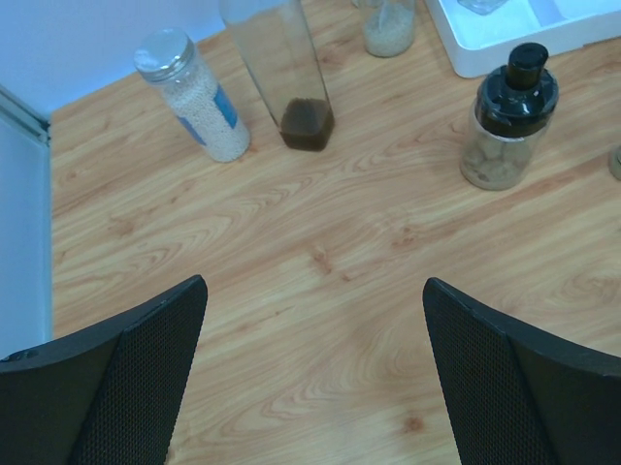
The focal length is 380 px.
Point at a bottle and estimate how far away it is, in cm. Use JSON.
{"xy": [514, 106], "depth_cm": 28.2}
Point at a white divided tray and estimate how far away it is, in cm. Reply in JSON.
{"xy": [481, 47], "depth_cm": 39.4}
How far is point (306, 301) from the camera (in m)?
0.378
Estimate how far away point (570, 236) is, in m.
0.342
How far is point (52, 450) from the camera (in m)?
0.067
